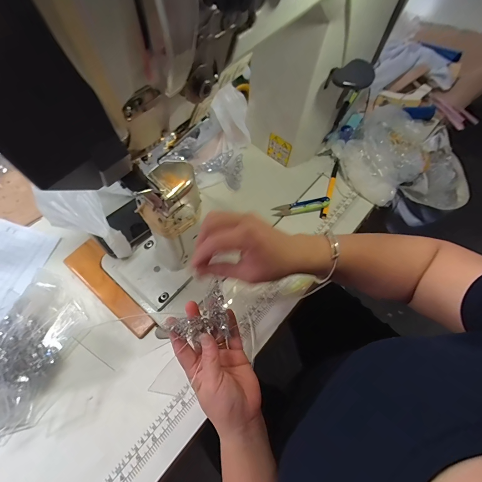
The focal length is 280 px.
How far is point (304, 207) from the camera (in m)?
0.509
